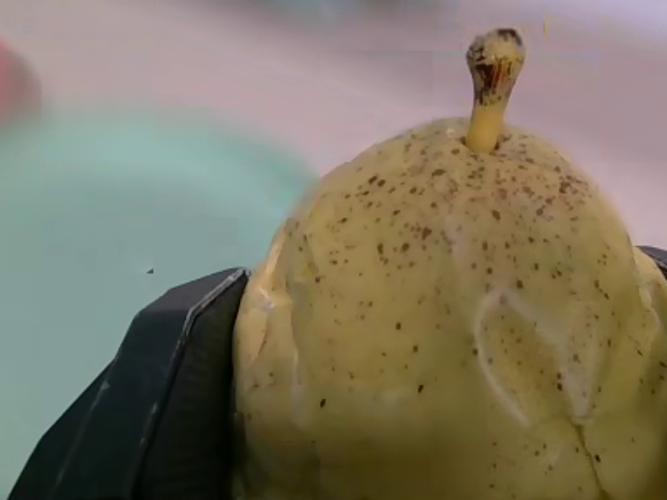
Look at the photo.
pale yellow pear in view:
Yes
